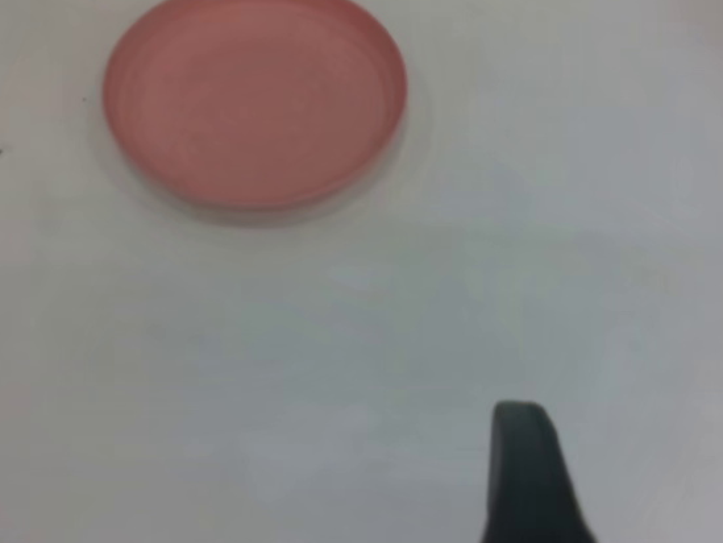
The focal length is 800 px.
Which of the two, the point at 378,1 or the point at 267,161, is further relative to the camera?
the point at 378,1

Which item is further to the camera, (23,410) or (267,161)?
(267,161)

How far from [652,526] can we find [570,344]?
0.106m

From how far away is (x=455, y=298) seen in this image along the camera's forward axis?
484mm

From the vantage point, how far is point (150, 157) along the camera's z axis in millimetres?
519

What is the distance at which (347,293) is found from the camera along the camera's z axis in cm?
48.2

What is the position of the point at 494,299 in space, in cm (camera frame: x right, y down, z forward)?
(8.0, 1.7, 48.4)

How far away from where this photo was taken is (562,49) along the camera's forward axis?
1.946 ft

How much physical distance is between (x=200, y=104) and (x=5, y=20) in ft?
0.553

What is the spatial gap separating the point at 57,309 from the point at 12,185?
0.098 meters

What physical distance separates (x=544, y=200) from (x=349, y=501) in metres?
0.232

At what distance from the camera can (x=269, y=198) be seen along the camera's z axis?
1.667 feet

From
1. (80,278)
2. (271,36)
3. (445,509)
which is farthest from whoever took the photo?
(271,36)

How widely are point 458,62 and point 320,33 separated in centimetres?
10.3

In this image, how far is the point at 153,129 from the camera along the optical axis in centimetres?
53.2

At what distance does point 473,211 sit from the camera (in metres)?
0.516

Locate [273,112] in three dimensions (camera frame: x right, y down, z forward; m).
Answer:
(-0.060, -0.108, 0.545)

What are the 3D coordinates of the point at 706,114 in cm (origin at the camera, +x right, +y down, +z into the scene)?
(24.2, -11.1, 56.6)

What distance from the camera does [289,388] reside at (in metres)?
0.451

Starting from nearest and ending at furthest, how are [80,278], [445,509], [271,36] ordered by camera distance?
[445,509] → [80,278] → [271,36]

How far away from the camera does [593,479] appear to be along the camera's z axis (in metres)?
0.431

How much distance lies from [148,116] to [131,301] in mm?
137

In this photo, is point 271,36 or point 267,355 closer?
point 267,355
